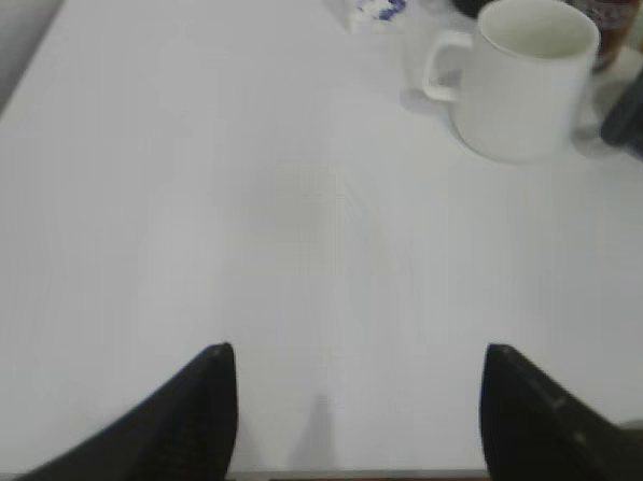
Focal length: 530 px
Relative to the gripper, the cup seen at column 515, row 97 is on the right.
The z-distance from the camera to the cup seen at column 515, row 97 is 37cm.
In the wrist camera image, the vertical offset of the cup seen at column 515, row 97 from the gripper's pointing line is 4cm up.
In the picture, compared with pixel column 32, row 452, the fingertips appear higher.
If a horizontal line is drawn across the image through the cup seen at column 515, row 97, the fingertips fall below it.
